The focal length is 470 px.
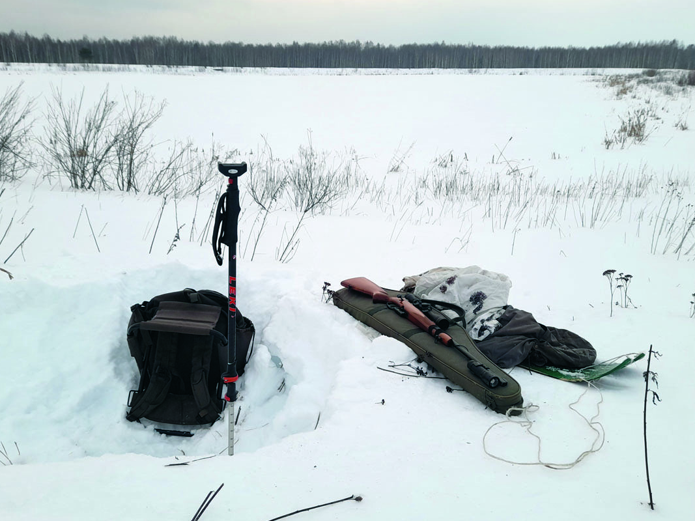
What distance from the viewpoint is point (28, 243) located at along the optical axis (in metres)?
3.76

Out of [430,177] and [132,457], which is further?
[430,177]

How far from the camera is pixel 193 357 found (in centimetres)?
296

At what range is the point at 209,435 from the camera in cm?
282

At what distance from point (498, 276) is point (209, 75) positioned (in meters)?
24.8

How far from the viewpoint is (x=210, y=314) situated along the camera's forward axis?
116 inches

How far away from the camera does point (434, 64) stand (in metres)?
44.4

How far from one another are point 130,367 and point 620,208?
21.3 ft

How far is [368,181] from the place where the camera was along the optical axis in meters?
8.39

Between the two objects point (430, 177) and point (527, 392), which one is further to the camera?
point (430, 177)

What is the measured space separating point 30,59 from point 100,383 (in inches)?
1637

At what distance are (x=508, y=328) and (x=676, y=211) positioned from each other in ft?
16.6

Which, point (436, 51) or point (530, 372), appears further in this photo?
point (436, 51)

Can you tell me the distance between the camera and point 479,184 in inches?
325

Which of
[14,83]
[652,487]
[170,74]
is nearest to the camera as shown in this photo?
[652,487]

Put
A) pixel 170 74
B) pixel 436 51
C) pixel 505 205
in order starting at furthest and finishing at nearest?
pixel 436 51
pixel 170 74
pixel 505 205

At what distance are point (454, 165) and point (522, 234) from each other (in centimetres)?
542

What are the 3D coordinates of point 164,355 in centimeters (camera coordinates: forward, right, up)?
(295, -114, -60)

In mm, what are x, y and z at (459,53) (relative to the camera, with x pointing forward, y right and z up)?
(45280, 10746, 19767)

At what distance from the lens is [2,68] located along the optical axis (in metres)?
24.5

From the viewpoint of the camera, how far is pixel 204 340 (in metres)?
2.95

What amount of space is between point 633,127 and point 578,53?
3712cm

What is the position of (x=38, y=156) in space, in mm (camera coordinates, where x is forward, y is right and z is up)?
(7983, -5120, 1720)
